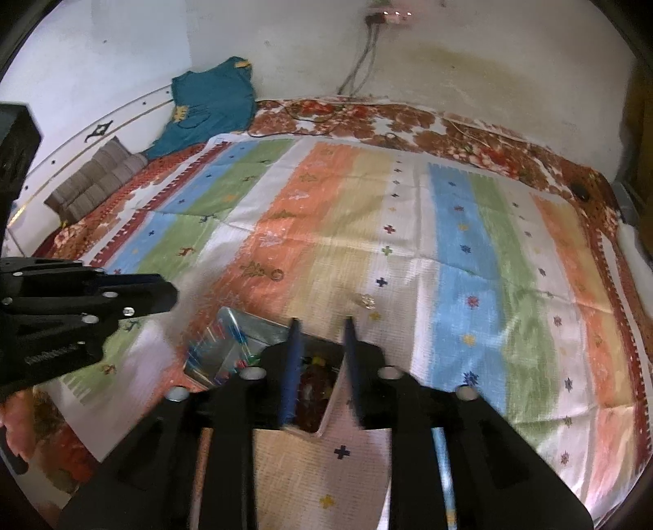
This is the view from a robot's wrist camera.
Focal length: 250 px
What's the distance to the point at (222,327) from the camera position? 0.254 m
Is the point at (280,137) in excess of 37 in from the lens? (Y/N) N
